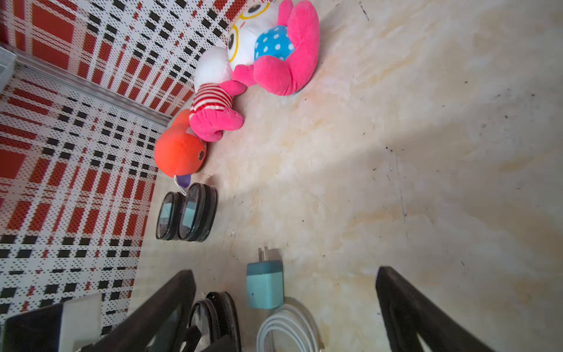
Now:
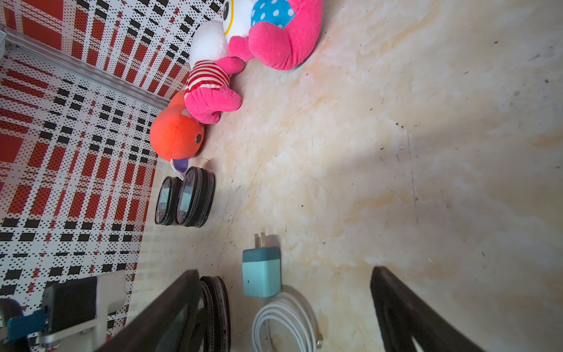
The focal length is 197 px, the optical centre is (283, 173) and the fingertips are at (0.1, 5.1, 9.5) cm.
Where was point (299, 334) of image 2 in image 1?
[302, 343]
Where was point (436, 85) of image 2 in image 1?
[419, 115]
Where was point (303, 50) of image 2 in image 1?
[302, 78]
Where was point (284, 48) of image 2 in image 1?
[285, 77]
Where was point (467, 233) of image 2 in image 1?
[449, 245]
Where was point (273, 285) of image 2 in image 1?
[276, 297]
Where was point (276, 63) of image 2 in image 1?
[277, 90]
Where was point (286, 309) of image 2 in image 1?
[289, 319]
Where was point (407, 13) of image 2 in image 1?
[392, 51]
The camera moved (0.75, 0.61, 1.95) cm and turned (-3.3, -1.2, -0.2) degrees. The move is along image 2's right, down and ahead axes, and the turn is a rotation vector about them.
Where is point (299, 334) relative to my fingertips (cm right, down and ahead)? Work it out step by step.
In image 1: (302, 343)
Lens distortion: small
With the camera's turn undone = (302, 343) rotated by (3.3, 1.2, 0.2) degrees = (305, 325)
Disparity in y = 325 - 334 = -9 px, too small to triangulate
Depth ≈ 17.3 cm
Right of the camera ≈ 1.4 cm
Down from the camera ≈ 13.2 cm
From the fingertips = (right, down, depth) - fingertips = (1.4, 13.2, 17.3) - (0.1, 5.1, 9.5) = (1.3, 8.1, 7.8) cm
Is that point where the fingertips would close? no
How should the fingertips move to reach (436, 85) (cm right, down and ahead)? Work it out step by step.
In image 1: (419, 115)
Lens distortion: small
With the camera's turn undone = (419, 115) rotated by (3.3, 1.2, 0.2) degrees = (428, 102)
Disparity in y = 102 - 85 = 17 px
Pixels from centre = 102 - 173 = -71 px
Depth = (focal length * move down - pixels from centre * move ahead) / disparity = (197 * 0.61 - (-71) * 1.95) / 17 = (120.17 - (-138.45)) / 17 = 258.62 / 17 = 15.2 cm
Right of the camera ≈ 11.8 cm
Down from the camera ≈ -6.3 cm
From the fingertips = (right, down, depth) - fingertips = (11.8, -6.3, 15.2) - (0.1, 5.1, 9.5) = (11.7, -11.4, 5.7) cm
Is that point where the fingertips would close? no
